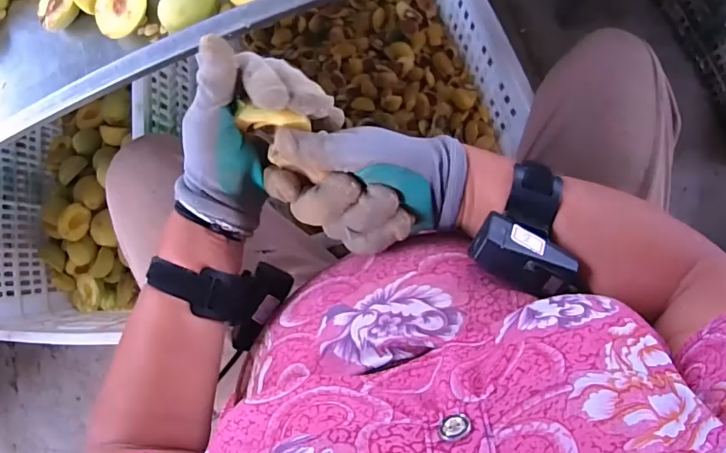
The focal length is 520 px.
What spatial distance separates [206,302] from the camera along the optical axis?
35.9cm

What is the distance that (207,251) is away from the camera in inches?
14.32

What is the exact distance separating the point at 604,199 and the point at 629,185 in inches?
5.82

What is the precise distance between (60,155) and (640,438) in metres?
0.954

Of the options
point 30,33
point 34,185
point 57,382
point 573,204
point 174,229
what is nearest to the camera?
point 573,204

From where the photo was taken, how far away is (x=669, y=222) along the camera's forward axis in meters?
0.305

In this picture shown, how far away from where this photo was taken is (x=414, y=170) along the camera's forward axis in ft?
1.140

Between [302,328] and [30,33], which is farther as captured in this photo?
[30,33]

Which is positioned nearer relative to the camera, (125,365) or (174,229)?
(125,365)

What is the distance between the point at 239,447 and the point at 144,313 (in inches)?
5.91

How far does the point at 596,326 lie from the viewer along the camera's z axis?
0.816 feet

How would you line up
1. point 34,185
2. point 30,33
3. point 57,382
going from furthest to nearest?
point 57,382 > point 34,185 > point 30,33

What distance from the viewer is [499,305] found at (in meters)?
0.313

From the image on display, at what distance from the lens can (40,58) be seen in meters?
0.500

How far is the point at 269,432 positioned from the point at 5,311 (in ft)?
2.338

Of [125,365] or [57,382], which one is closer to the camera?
[125,365]

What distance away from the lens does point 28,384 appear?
92.9 centimetres

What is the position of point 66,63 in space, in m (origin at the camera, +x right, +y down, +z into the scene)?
(-0.327, -0.184, 0.491)

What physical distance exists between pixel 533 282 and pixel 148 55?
374mm

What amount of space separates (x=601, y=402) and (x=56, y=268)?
0.905m

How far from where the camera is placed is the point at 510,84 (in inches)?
23.71

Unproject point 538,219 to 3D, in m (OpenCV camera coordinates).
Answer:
(0.118, -0.004, 0.336)

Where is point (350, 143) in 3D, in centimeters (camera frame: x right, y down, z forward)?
(-0.8, -5.4, 33.9)
